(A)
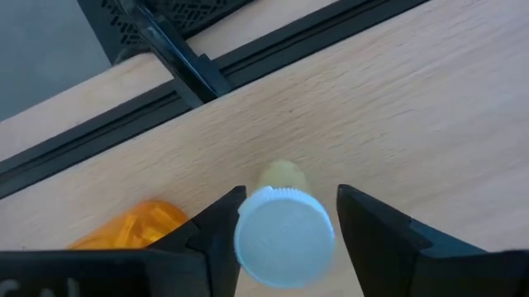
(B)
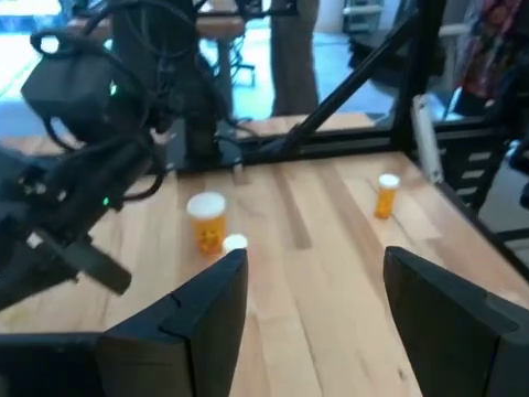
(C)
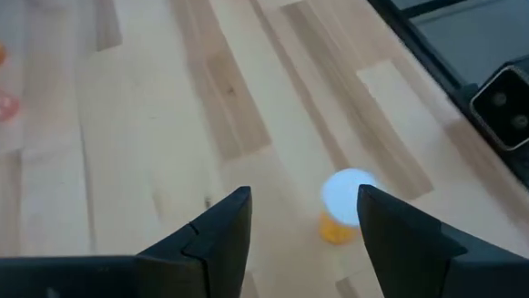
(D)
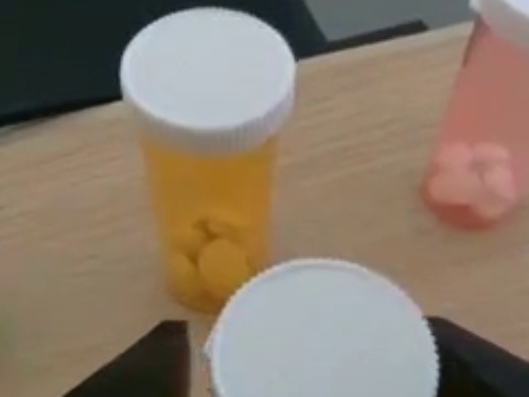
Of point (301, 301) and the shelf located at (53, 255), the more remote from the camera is the shelf located at (53, 255).
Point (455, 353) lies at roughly 90 millimeters from the camera.
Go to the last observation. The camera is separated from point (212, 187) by 116 millimeters.
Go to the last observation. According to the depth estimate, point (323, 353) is 82 millimeters from the camera.
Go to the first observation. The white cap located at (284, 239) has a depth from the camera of 68 millimeters.
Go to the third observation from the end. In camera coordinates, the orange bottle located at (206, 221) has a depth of 419 millimeters.
